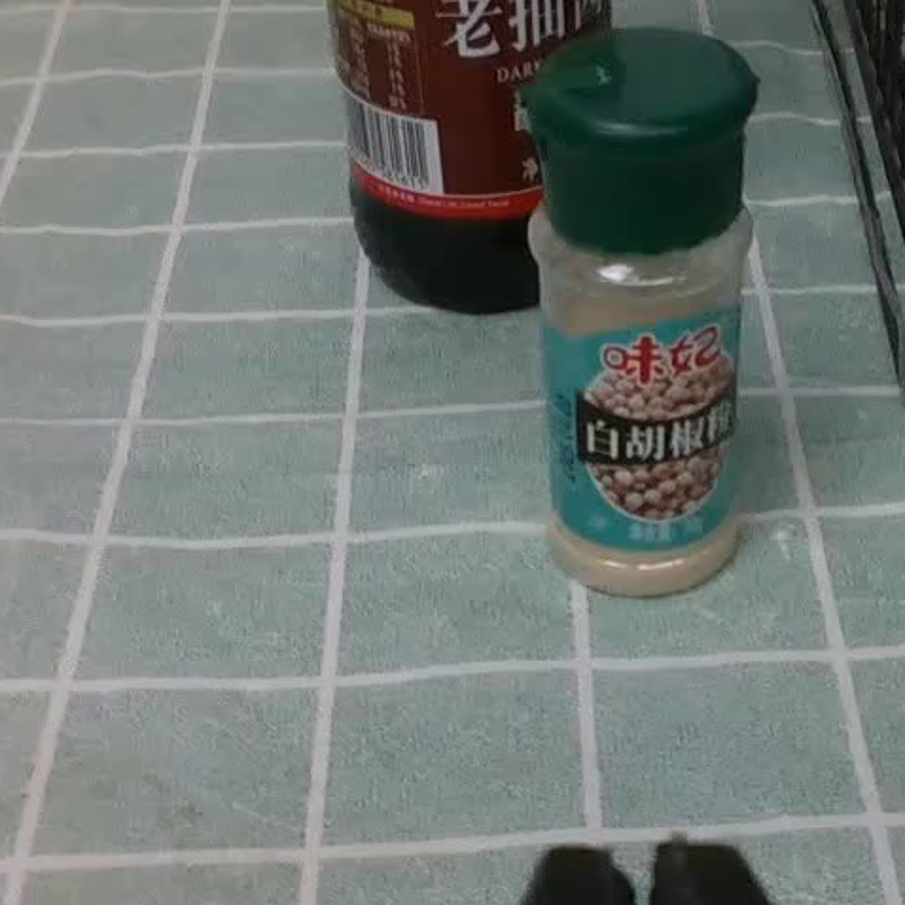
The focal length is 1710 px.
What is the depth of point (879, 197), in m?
0.430
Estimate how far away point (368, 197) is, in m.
0.390
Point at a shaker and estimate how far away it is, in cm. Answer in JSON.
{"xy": [642, 373], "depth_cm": 29.1}
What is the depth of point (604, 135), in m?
0.261
